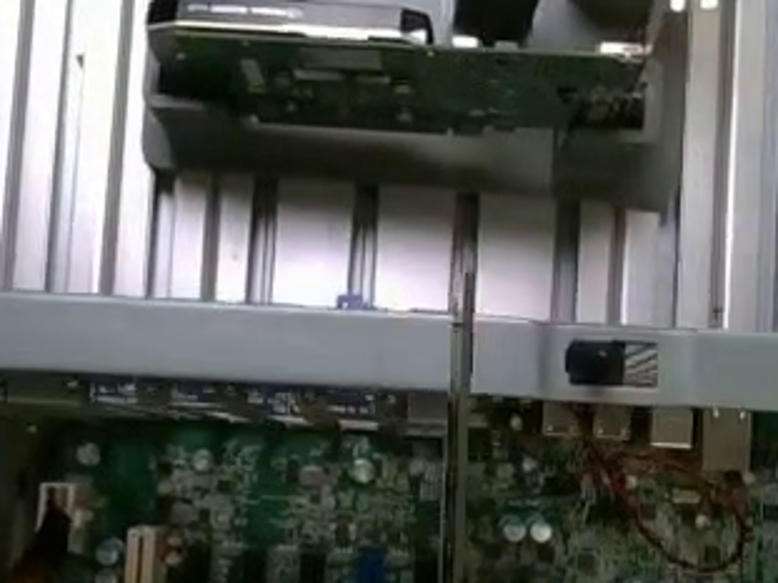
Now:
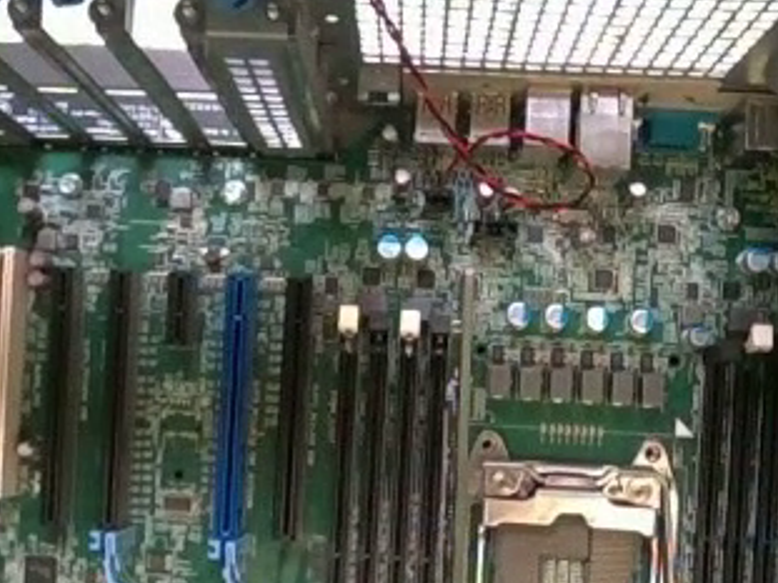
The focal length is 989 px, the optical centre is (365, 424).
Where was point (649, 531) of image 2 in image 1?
out of view
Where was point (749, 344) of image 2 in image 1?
out of view
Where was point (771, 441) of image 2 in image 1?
out of view
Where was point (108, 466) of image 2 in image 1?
out of view
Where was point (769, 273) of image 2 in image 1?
out of view
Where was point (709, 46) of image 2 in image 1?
out of view
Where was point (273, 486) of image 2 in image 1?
out of view
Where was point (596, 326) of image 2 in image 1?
out of view
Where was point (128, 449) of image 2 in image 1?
out of view
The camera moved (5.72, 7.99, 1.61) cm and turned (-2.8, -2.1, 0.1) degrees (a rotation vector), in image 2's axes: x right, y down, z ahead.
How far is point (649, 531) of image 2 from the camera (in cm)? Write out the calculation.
Same point in image 1: out of view, so can't triangulate
Estimated depth ≈ 33.0 cm
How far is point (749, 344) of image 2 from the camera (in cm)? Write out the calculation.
Same point in image 1: out of view, so can't triangulate
Estimated depth ≈ 32.0 cm
